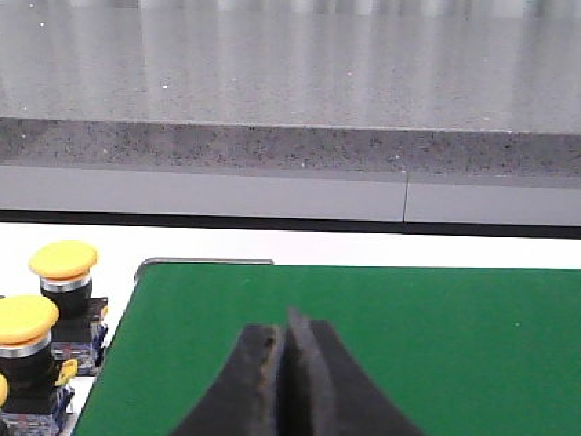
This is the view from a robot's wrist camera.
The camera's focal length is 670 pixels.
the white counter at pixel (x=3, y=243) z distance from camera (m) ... 0.56
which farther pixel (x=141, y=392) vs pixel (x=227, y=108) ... pixel (x=227, y=108)
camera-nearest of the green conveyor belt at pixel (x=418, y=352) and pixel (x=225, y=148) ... green conveyor belt at pixel (x=418, y=352)
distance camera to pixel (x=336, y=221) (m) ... 0.60
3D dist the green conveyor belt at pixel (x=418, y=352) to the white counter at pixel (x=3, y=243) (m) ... 0.39
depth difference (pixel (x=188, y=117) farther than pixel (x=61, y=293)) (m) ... 0.18
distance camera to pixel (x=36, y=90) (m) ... 0.62
